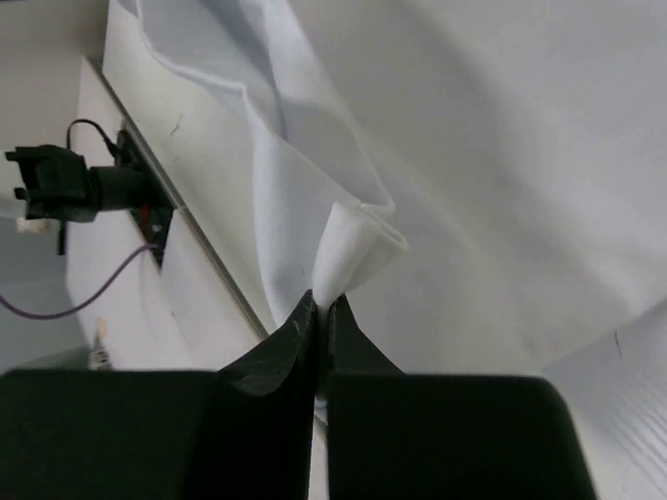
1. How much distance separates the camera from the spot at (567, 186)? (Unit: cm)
20.9 cm
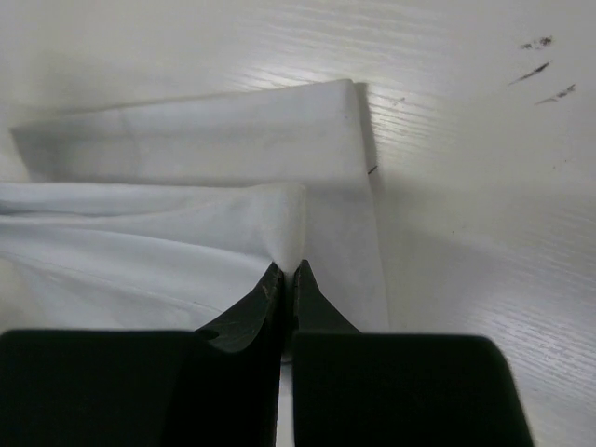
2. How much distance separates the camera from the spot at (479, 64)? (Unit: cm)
15.8 cm
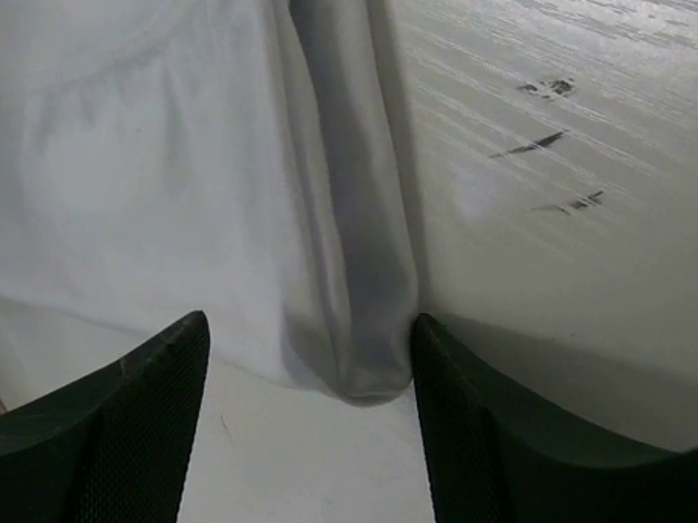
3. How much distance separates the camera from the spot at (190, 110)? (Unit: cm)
17.9 cm
